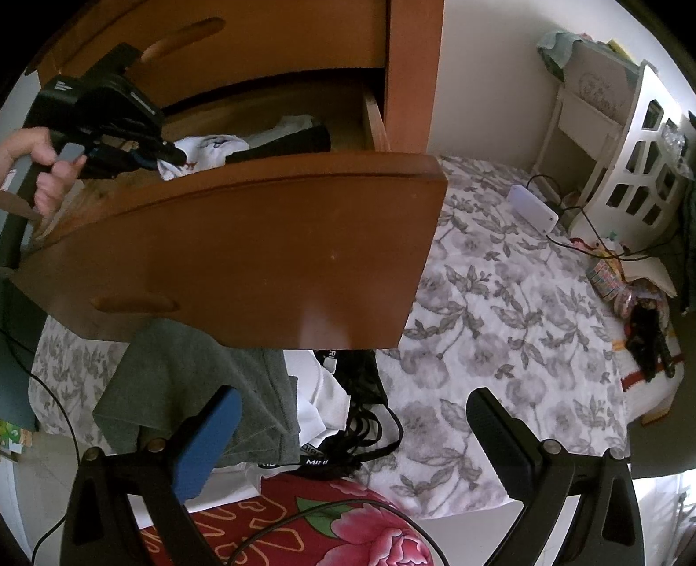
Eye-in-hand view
[request] How much farther from the camera is the surface at (544, 192) than the surface at (231, 257)? Tell me briefly.
[reply] by 39.5 centimetres
[request] Order the surface at (283, 115) and the surface at (484, 210) by distance to the camera: which is closest? Tell me briefly.
[reply] It looks like the surface at (283, 115) is nearer.
[request] How much distance separates the camera from the surface at (476, 217)? Tell me briefly.
[reply] I'd estimate 44.6 centimetres.
[request] Looking from the camera, how much further away is the surface at (397, 403) than the surface at (286, 519)? Tell me briefly.
[reply] Estimated 14.9 centimetres.
